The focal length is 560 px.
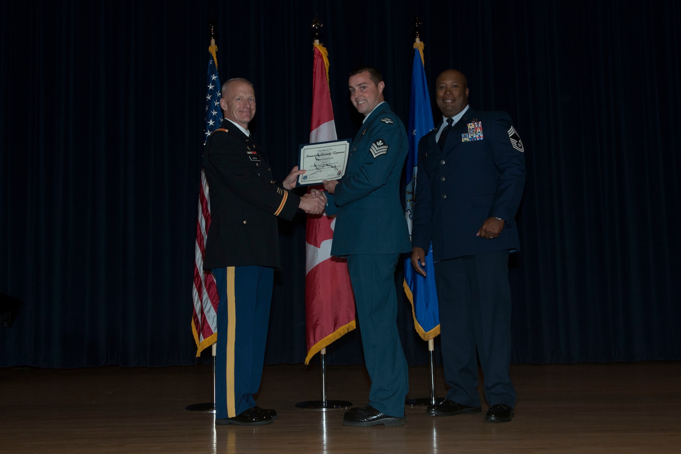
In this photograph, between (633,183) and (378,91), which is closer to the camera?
(378,91)

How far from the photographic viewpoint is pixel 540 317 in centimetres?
512

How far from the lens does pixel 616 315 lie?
5164 mm

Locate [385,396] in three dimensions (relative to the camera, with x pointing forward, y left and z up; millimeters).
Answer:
(2516, -200, -759)

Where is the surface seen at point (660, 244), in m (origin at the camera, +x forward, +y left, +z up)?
(5.27, -3.00, -0.17)

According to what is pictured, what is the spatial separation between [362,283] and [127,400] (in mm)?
1864

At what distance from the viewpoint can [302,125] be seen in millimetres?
5340

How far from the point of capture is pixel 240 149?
2.78 m

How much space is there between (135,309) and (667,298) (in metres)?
4.88

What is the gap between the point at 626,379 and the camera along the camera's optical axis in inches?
158

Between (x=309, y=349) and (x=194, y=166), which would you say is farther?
(x=194, y=166)

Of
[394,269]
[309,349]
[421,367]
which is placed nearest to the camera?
[394,269]

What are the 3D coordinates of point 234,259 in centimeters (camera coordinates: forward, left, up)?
(265, 50, -15)

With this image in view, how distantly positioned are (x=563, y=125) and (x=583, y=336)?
1978 millimetres

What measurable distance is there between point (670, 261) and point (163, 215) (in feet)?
15.6

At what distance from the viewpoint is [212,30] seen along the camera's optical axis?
12.7 feet

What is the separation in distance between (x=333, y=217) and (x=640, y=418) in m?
1.93

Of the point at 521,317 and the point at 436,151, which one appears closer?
the point at 436,151

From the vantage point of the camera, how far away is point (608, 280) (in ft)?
17.0

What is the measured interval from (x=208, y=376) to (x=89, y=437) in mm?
2165

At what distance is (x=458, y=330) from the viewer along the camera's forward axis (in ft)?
9.30

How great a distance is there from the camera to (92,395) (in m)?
3.71

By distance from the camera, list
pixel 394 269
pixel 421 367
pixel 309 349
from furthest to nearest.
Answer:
1. pixel 421 367
2. pixel 309 349
3. pixel 394 269
